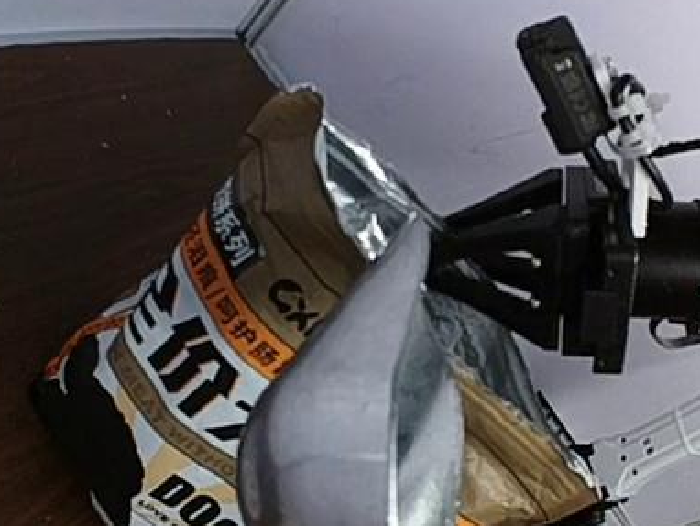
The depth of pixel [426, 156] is 83.7 centimeters.
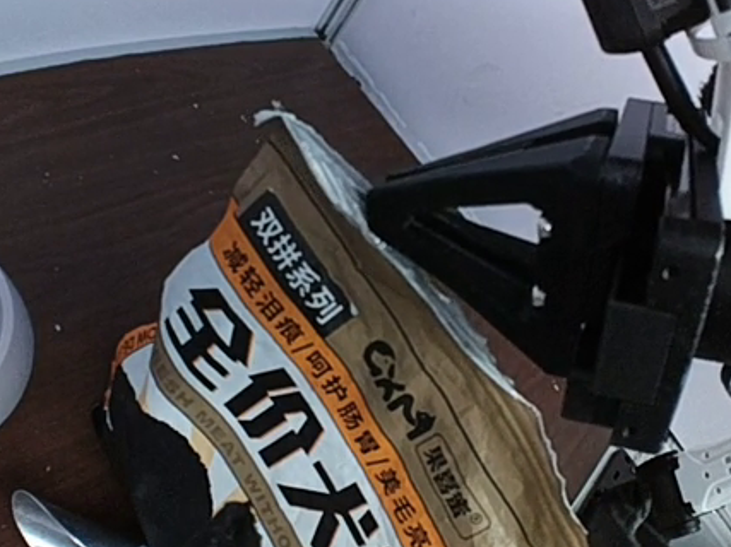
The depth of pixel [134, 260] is 48.5 centimeters.
